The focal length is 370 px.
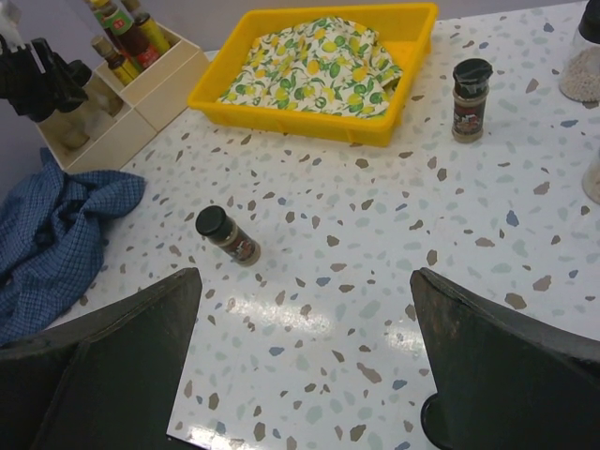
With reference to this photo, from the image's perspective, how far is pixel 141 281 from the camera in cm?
56.6

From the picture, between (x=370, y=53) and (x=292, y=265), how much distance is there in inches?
14.86

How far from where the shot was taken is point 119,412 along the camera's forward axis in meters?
0.087

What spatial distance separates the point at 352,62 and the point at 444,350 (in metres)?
0.542

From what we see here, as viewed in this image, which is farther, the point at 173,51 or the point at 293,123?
the point at 173,51

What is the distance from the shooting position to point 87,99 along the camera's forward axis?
0.691m

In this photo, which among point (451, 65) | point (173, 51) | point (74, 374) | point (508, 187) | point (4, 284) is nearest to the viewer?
point (74, 374)

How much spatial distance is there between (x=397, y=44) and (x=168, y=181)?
1.509ft

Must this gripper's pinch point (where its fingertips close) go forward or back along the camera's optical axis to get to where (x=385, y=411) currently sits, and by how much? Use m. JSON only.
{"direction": "forward", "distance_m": 0.232}

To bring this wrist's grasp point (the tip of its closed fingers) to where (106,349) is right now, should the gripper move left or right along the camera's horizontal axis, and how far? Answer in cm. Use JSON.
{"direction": "left", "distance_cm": 4.4}

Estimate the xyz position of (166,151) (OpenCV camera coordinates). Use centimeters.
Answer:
(-26.6, -15.0, 69.2)

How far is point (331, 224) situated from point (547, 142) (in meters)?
0.292

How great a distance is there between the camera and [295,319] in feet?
1.507

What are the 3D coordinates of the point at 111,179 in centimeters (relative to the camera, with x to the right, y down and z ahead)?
(-35.2, -9.2, 65.6)

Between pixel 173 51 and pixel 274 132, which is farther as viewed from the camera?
pixel 173 51

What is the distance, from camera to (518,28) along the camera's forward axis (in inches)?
21.95

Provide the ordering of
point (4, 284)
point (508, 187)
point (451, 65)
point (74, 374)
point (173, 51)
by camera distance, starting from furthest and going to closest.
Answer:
1. point (173, 51)
2. point (4, 284)
3. point (451, 65)
4. point (508, 187)
5. point (74, 374)

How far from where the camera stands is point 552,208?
421 mm

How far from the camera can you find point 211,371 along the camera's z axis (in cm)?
46.3

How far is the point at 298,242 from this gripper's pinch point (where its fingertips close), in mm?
359

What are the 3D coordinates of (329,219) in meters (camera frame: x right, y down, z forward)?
(0.030, -0.015, 0.509)

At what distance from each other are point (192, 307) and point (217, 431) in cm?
35.8

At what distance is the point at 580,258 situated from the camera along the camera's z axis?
38.8 centimetres

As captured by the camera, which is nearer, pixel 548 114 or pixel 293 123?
pixel 548 114

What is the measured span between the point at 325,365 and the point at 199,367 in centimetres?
16.8

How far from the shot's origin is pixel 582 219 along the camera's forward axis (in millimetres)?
405

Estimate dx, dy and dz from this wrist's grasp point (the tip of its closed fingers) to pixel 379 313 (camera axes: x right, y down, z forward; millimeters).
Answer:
(85, 79, 280)
